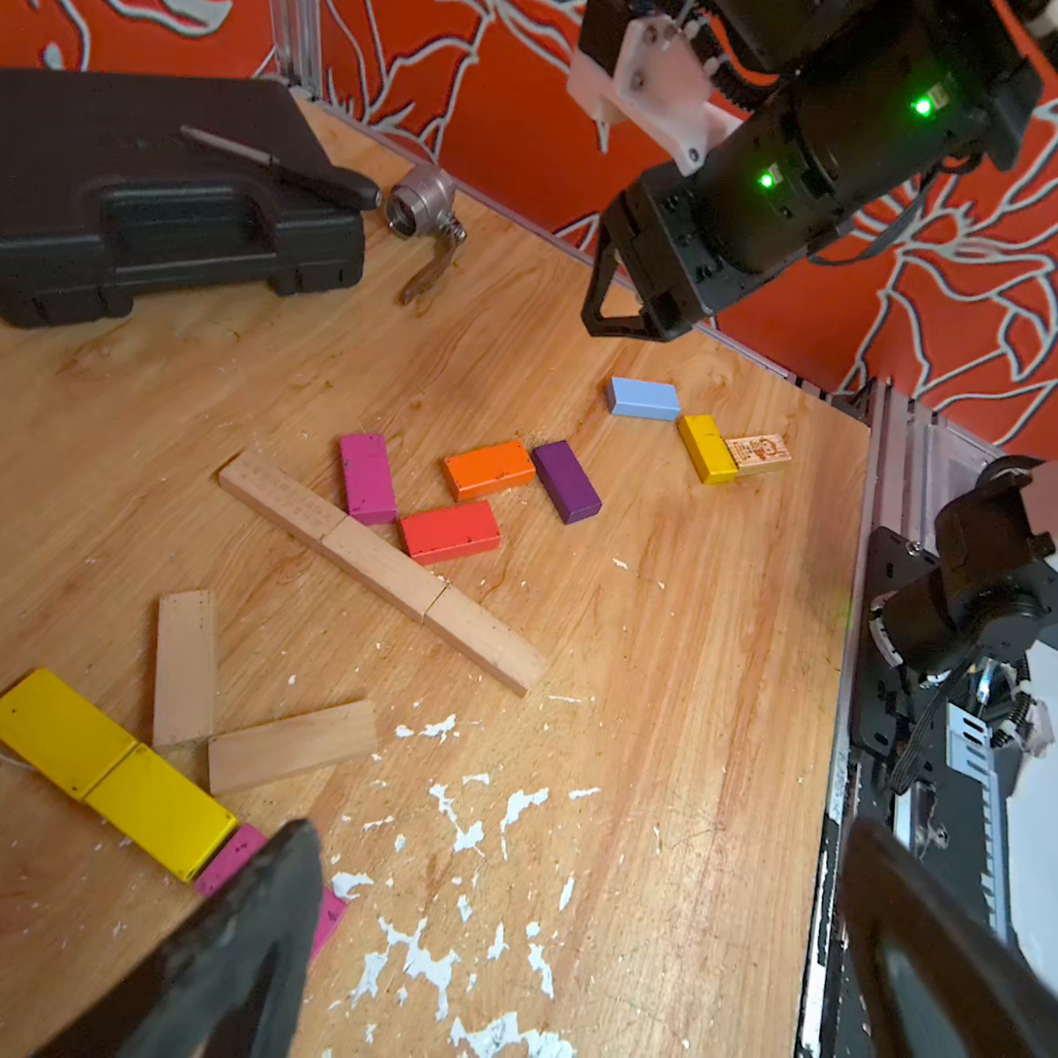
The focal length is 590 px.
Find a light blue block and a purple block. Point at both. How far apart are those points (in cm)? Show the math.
Light blue block: pixel (633, 398), depth ≈ 51.3 cm
Purple block: pixel (562, 475), depth ≈ 44.4 cm
Difference in the image plane ≈ 8.8 cm
Depth difference = 51.3 − 44.4 = 6.9 cm
Distance = √(difference in the image plane² + depth difference²) = √(8.8² + 6.9²) = 11.2 cm
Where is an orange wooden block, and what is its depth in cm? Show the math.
Location: (486, 472)
Edges: (450, 481), (529, 459)
Size in pixels = √((529 − 450)² + (481 − 459)²) = 82 px
True size ≈ 6.0 cm
Depth = focal length × true size / size in pixels = 590 × 6.0 / 82 = 43.2 cm
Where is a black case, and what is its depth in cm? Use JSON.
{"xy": [104, 211], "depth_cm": 37.8}
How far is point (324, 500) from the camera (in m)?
0.374
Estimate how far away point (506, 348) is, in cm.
51.7
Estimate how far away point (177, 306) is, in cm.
43.4
